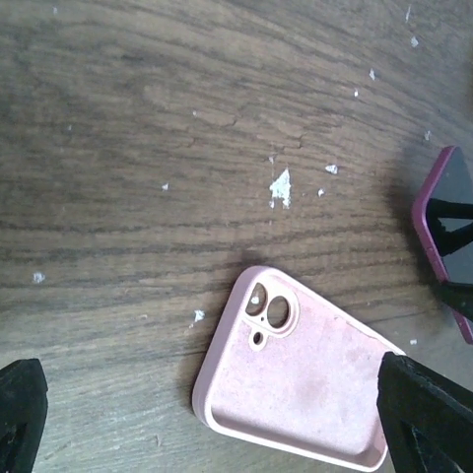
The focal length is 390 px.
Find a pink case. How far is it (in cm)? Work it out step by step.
Position in the image: (296, 391)
Opposite edges: (282, 449), (324, 299)
Size in pixels = √((324 - 282)² + (449 - 299)²) = 156 px
Physical size ≈ 7.8 cm
Distance from the camera = focal length · physical size / size in pixels = 390 · 7.8 / 156 = 19.5 cm
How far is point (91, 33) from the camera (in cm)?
14.0
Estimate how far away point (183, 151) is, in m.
0.16
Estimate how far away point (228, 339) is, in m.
0.17
